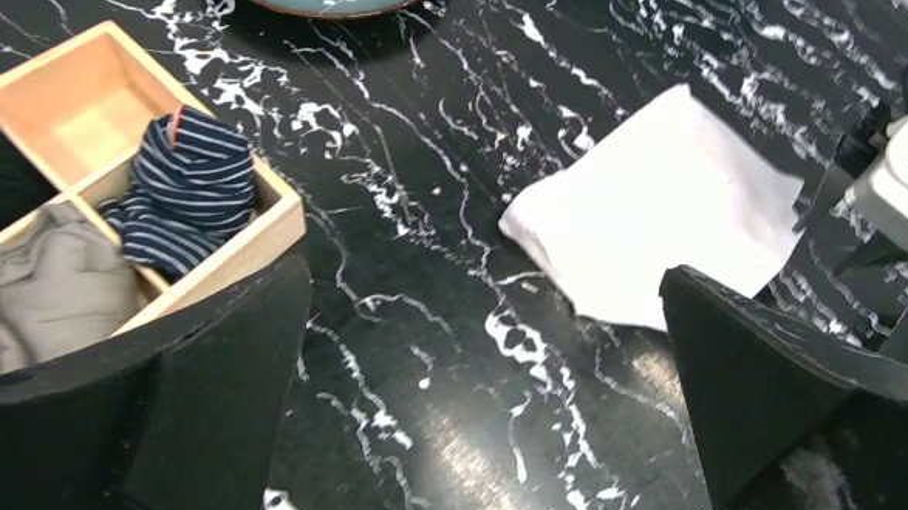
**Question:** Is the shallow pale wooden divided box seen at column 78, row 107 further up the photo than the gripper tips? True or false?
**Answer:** True.

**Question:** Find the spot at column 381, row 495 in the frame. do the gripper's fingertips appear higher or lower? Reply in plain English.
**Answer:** In the frame, the gripper's fingertips appear higher than the spot at column 381, row 495.

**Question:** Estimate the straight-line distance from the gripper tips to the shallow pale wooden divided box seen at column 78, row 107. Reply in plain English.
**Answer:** Right now, the shallow pale wooden divided box is 13.4 in from the gripper tips.

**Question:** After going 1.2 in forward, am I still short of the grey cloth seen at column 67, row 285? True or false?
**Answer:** true

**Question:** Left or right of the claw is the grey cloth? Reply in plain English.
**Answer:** Relative to the end effector, the grey cloth falls on the left.

